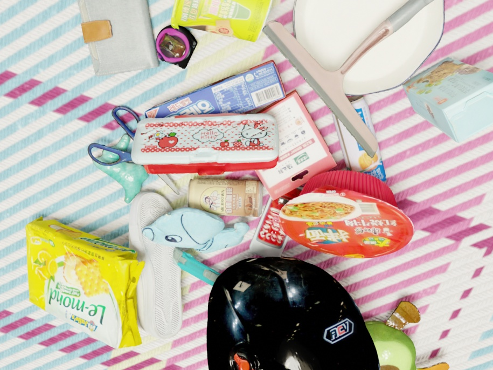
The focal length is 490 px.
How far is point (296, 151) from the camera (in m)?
0.734
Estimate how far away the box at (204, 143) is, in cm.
68.8
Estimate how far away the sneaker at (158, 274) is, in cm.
82.9
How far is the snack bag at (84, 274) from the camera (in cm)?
80.6
